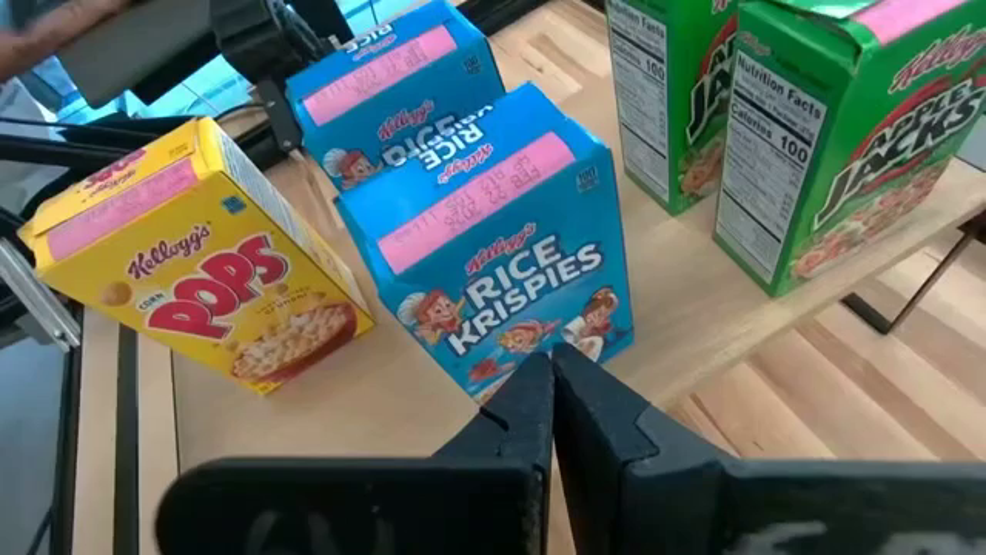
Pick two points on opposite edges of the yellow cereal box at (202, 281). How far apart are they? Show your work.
Physical size ≈ 12.5 cm
Edges: (101, 171), (290, 377)
Size in the image = √((290 - 101)² + (377 - 171)²) = 280 px
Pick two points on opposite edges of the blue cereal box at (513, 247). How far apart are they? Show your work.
Physical size ≈ 7.1 cm
Edges: (390, 309), (616, 196)
Size in the image = √((616 - 390)² + (309 - 196)²) = 253 px
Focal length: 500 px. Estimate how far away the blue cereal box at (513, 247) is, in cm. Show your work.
Depth = focal length × physical size / size in the image = 500 × 7.1 / 253 = 14.0 cm
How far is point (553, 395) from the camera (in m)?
0.084
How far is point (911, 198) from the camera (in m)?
0.197
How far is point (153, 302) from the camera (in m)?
0.196
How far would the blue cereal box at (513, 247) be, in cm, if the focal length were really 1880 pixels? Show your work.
Depth = focal length × physical size / size in the image = 1880 × 7.1 / 253 = 52.8 cm
